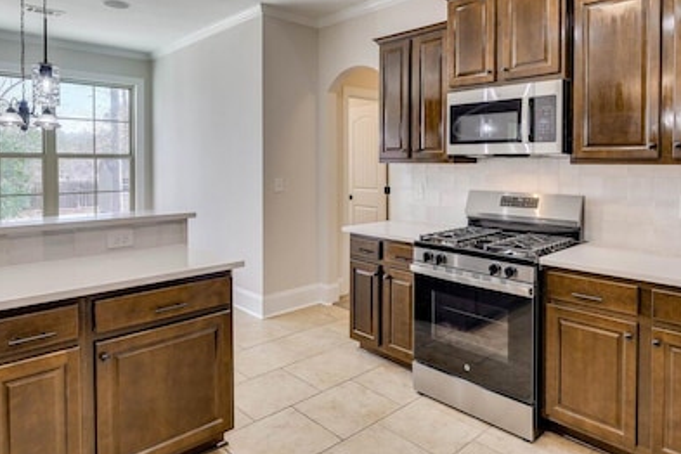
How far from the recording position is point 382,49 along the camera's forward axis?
3.63 metres

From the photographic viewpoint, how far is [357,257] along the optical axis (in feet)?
11.5

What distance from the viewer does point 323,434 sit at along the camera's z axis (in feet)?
8.80

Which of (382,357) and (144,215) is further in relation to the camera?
(382,357)

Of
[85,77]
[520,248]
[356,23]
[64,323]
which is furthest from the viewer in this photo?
[85,77]

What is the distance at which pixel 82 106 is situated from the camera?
6.02 m

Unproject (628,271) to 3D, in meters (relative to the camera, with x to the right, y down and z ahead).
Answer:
(1.29, 0.19, 2.13)

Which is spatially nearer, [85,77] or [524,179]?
[524,179]

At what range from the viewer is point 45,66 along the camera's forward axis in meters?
2.82

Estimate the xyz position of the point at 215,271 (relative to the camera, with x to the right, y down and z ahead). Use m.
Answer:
(-0.56, 0.19, 2.33)

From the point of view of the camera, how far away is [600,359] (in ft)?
7.42

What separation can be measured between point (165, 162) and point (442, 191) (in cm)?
380

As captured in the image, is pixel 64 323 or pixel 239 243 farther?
pixel 239 243

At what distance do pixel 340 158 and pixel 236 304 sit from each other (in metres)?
1.74

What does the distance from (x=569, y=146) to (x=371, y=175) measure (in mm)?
2970

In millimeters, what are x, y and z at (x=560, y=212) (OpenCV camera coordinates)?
(1340, -97, 2869)

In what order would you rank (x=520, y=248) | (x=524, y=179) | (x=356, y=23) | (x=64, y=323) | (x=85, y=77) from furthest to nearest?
(x=85, y=77) > (x=356, y=23) > (x=524, y=179) > (x=520, y=248) > (x=64, y=323)

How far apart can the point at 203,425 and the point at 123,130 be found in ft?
16.3

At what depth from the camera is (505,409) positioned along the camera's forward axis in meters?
2.60

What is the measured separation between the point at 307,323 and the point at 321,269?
0.70 metres

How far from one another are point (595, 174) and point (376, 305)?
1.65 m

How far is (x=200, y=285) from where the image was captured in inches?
91.2

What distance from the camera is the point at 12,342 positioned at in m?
1.89
